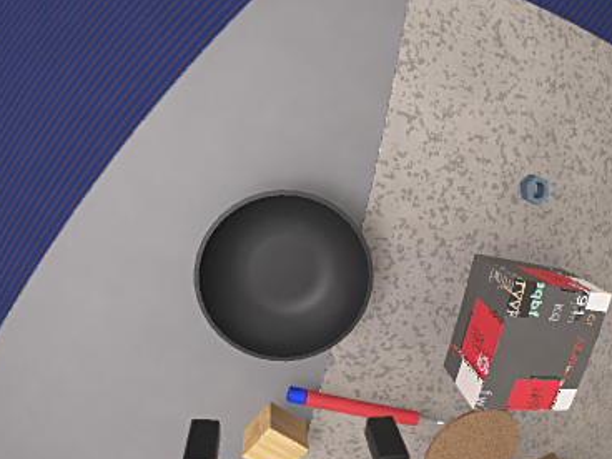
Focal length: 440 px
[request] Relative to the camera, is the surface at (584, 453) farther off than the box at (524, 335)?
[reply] yes
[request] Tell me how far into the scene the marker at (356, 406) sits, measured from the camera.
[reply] 31.4 cm
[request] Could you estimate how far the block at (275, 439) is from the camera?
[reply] 28.9 cm
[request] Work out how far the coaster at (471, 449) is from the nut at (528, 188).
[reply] 23.0 cm
